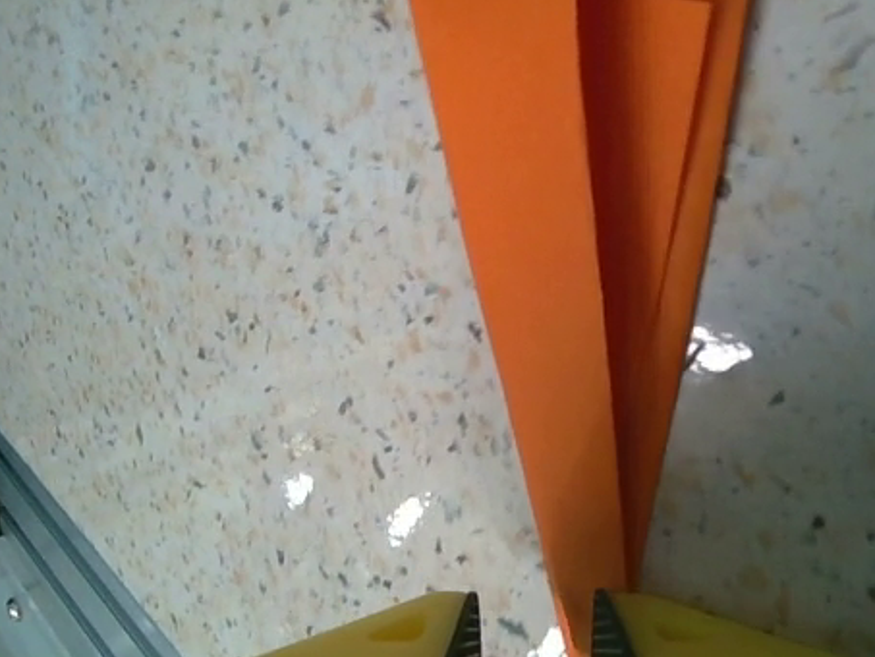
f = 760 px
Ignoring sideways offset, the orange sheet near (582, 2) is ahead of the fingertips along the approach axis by 1.5 cm.
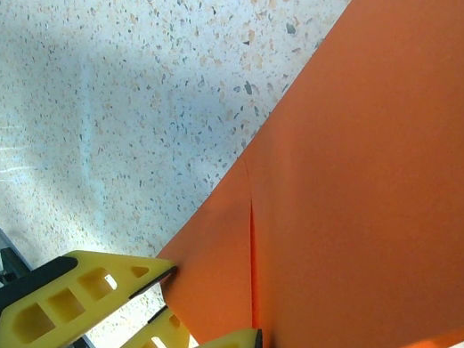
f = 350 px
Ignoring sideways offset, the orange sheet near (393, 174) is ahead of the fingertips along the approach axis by 0.9 cm.
